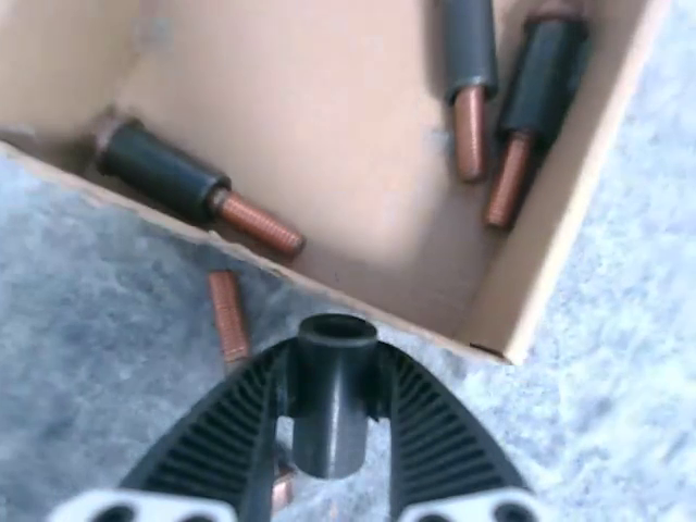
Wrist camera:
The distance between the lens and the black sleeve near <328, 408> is 114 mm.
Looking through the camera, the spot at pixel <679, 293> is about 172 mm away.
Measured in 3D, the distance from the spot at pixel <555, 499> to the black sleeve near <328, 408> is 96 mm.
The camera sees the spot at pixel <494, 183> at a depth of 169 mm.
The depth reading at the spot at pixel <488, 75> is 166 mm.
